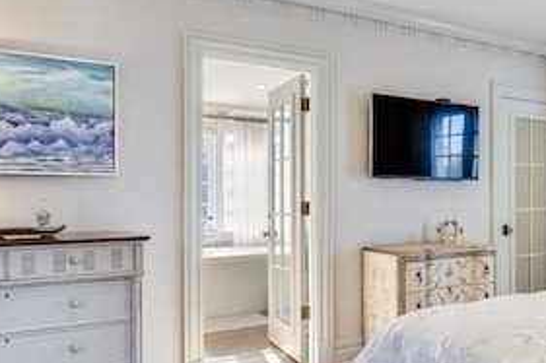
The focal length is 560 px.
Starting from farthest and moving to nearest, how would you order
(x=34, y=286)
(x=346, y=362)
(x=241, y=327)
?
(x=241, y=327) > (x=346, y=362) > (x=34, y=286)

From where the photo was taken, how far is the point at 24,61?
3.16 meters

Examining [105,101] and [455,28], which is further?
[455,28]

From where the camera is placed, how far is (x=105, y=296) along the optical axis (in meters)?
2.87

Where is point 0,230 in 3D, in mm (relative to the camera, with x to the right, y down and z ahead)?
(-1218, 231, 2858)

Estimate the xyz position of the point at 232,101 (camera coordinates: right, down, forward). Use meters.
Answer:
(-0.41, -0.89, 6.58)

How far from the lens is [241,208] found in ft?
22.1

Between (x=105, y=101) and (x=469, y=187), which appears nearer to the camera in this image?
(x=105, y=101)

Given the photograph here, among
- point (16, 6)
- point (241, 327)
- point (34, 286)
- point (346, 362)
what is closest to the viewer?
point (34, 286)

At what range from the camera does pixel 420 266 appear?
3722mm

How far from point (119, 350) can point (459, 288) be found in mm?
2299

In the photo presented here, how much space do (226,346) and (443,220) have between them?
204 cm

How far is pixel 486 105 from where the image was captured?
4.60 metres

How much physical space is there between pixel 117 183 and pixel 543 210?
12.2 feet

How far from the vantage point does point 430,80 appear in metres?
4.36

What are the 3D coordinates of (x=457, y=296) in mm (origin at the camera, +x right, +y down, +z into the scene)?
(1340, 830, 3866)

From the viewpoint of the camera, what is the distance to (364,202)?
13.4ft

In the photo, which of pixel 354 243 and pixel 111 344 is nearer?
pixel 111 344

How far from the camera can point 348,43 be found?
406cm

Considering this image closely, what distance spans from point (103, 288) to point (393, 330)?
1499mm

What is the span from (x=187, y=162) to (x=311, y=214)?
97 cm

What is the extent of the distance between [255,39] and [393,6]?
108cm

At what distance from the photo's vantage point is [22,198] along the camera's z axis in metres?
3.18
